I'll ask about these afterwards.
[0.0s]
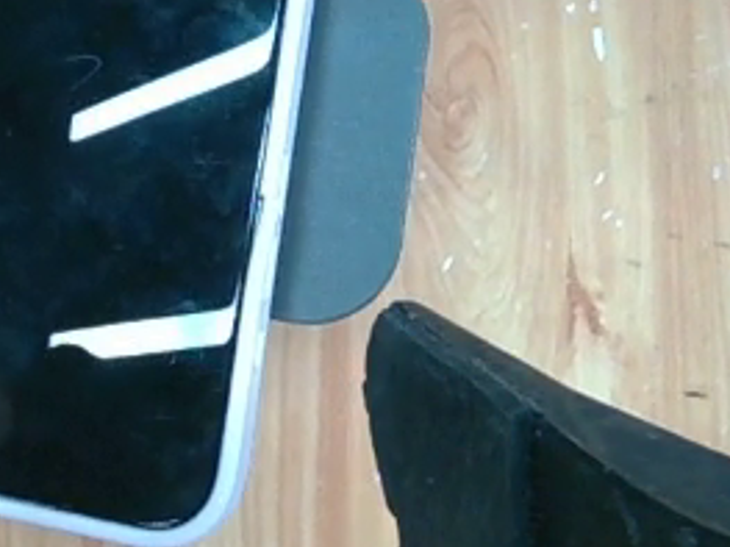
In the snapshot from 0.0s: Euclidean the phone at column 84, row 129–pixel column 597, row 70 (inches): 7.7
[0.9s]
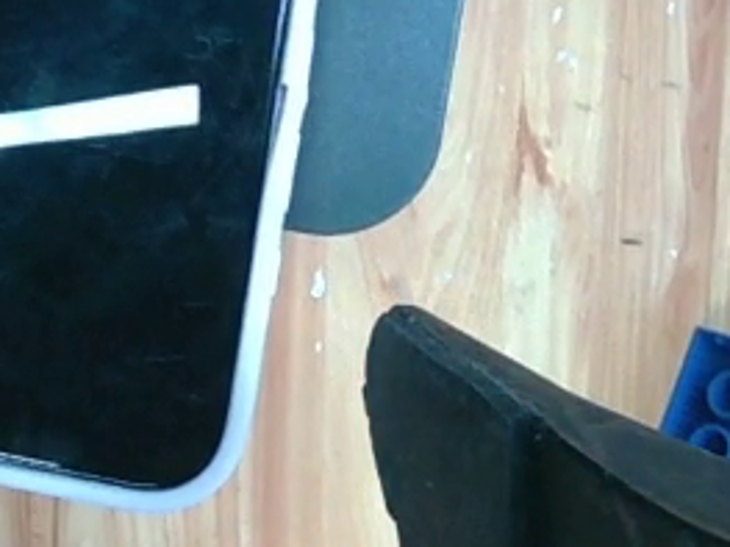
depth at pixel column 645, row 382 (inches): 14.7
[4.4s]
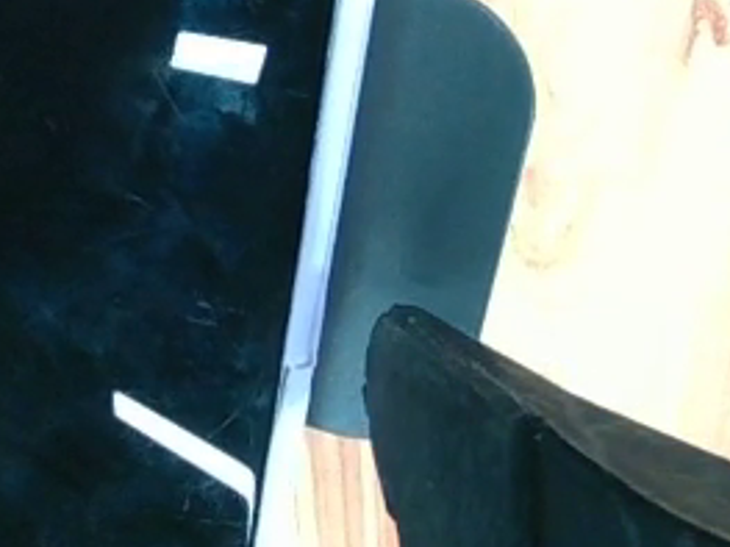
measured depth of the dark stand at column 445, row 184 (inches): 6.1
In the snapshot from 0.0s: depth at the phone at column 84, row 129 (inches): 8.2
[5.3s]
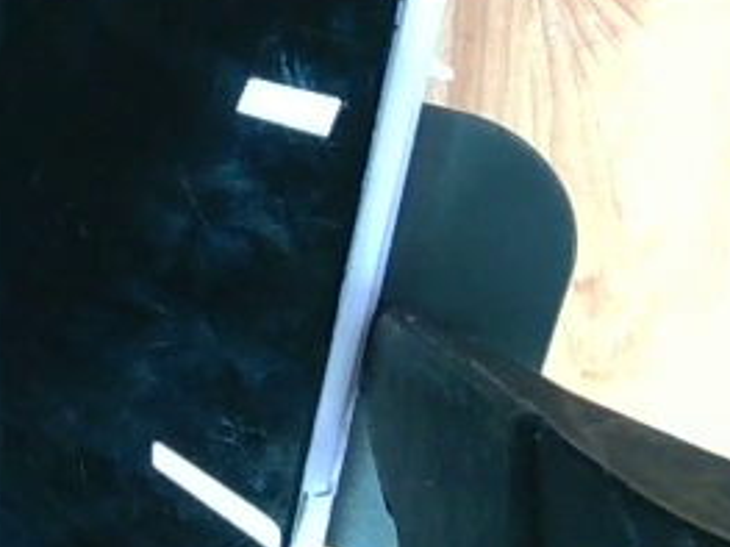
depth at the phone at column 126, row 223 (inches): 5.7
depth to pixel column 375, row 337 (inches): 5.8
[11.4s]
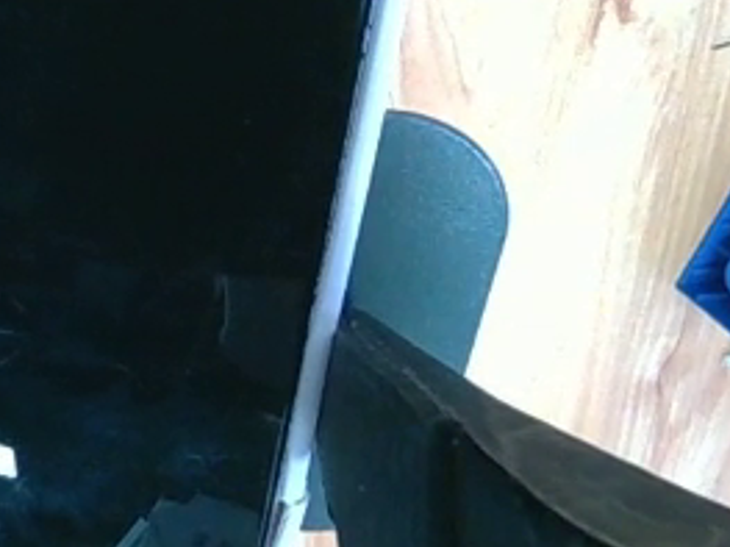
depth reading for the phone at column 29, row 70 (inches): 4.4
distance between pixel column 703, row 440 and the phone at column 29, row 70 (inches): 15.0
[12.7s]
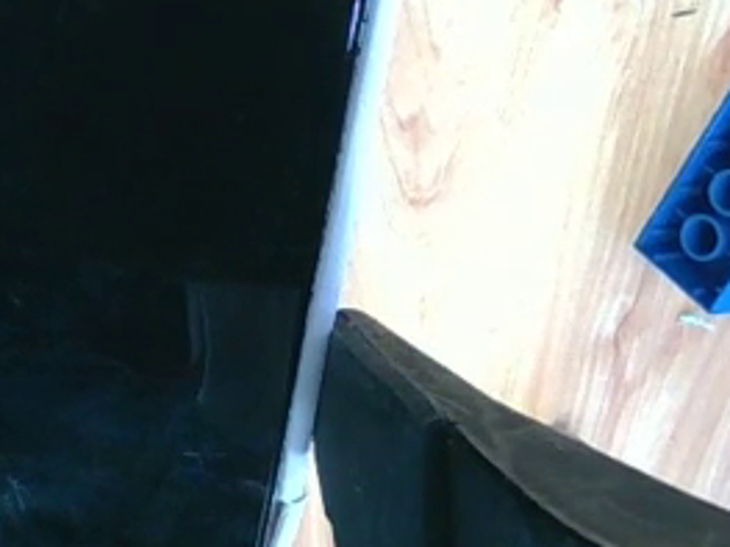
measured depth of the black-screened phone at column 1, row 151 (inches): 4.7
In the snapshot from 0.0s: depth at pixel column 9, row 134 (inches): 8.2
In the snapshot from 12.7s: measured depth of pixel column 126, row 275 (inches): 5.2
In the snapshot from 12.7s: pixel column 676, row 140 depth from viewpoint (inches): 14.4
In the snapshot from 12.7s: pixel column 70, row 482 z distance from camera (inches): 5.8
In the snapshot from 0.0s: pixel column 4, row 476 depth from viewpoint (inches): 8.0
